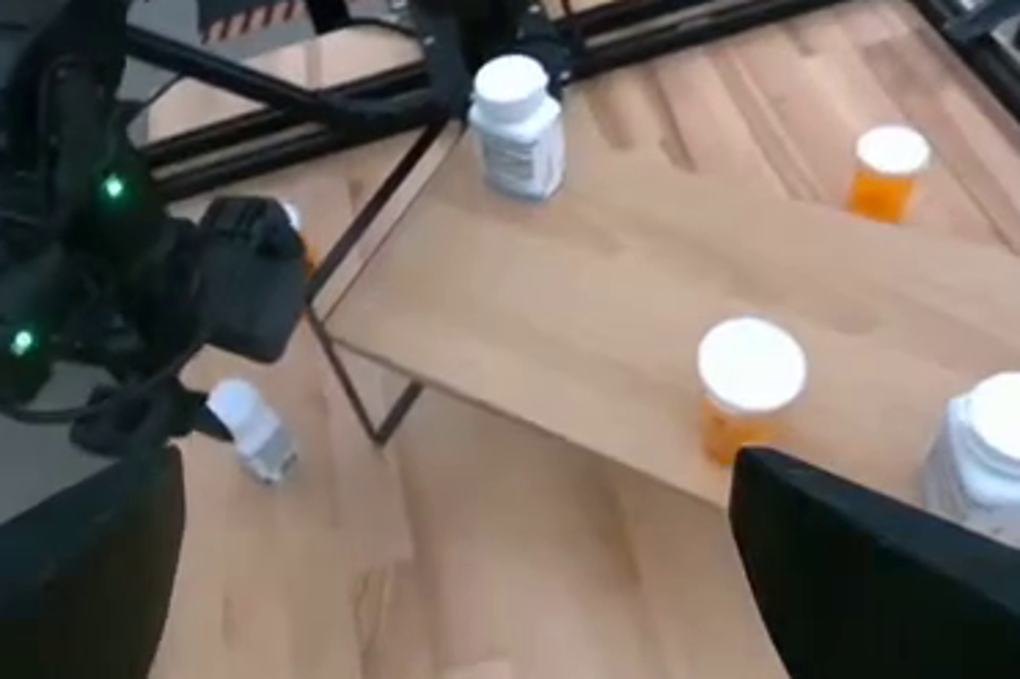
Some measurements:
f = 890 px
Q: Where would the white-capped bottle at pixel [240, 391] land, top or bottom, once the image is given a quarter-turn clockwise?
A: top
Q: Turn this picture upside down. Is the white-capped bottle at pixel [240, 391] then on the left or right of the white bottle at pixel [515, 111]?
A: right
Q: If you swept your eyes up from the bottom edge of the picture, which of the white-capped bottle at pixel [240, 391] or the white bottle at pixel [515, 111] would you come to first?
A: the white-capped bottle
